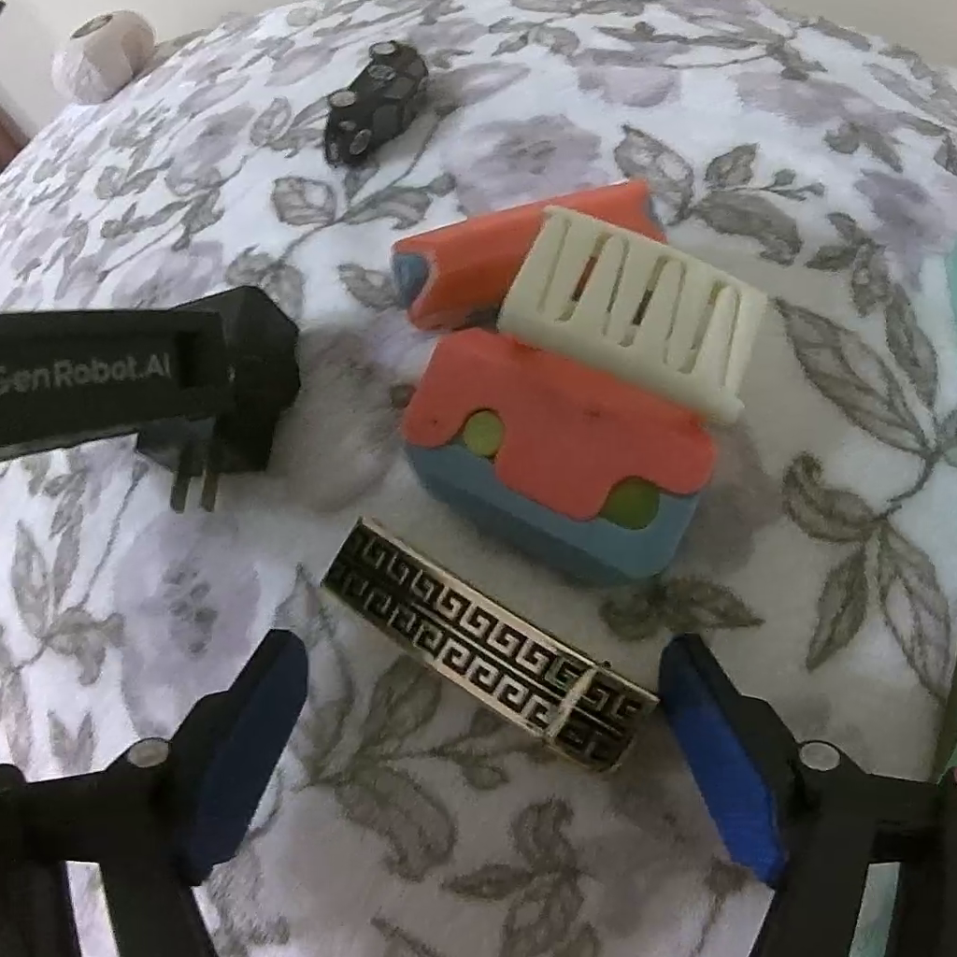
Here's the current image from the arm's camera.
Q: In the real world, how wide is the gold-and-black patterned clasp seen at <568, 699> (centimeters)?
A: 2.0 cm
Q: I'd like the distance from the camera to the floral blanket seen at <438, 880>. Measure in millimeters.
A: 114 mm
